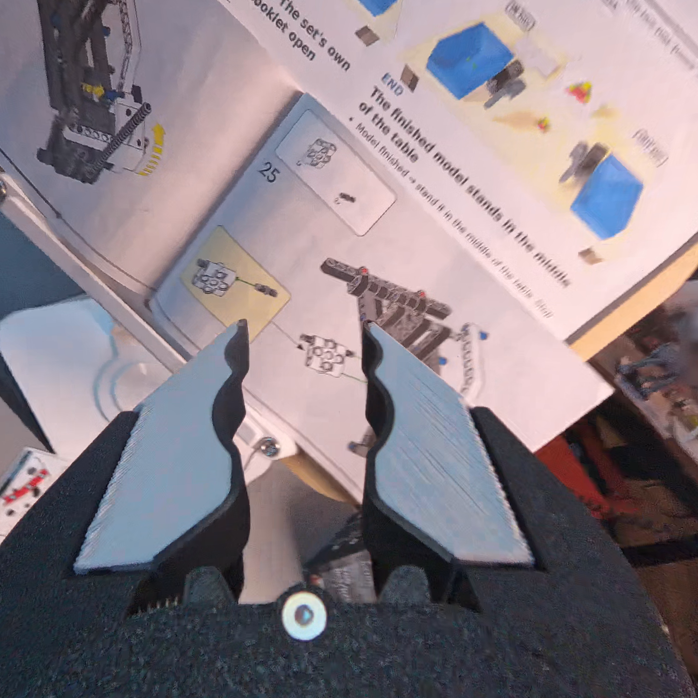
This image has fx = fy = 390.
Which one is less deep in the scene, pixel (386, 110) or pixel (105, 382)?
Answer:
pixel (386, 110)
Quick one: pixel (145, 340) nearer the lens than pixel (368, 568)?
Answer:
yes
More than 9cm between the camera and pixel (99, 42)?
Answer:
yes
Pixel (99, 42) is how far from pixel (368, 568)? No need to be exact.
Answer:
approx. 34cm
